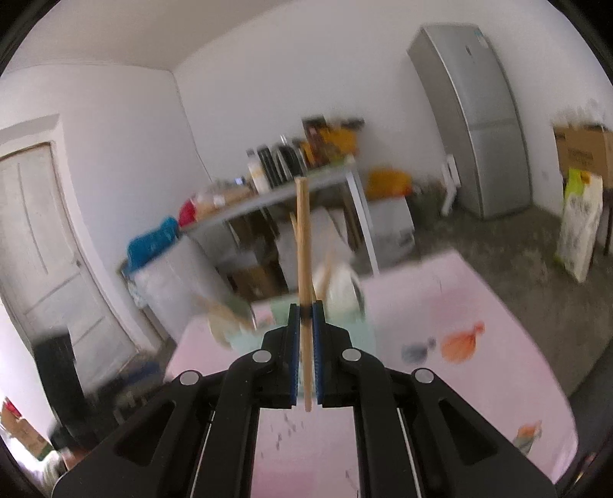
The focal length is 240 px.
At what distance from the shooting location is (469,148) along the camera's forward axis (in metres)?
1.322

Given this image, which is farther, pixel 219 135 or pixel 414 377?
pixel 219 135

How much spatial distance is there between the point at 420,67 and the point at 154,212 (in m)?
2.689

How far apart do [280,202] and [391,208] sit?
0.995 metres

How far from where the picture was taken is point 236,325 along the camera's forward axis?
27.8 cm

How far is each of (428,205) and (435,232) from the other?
26.1 centimetres

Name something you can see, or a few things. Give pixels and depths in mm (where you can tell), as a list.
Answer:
- upright wooden chopstick (304,245)
- blurred basket (356,330): 239 mm
- white door (42,245)

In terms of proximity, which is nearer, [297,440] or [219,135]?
[297,440]

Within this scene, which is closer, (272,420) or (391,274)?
(272,420)

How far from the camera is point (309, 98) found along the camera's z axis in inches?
75.28

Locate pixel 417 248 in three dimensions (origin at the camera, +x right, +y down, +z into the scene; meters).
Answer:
(0.819, -0.033, 1.563)

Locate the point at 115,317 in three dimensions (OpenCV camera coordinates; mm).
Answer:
(-1517, 517, 1396)

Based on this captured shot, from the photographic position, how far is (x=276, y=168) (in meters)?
1.126

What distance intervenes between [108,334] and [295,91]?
2.722m

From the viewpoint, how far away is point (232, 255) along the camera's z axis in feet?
5.051

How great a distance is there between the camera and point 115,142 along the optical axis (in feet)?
4.358

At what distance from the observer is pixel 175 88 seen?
205.5 centimetres

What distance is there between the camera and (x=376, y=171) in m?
2.060
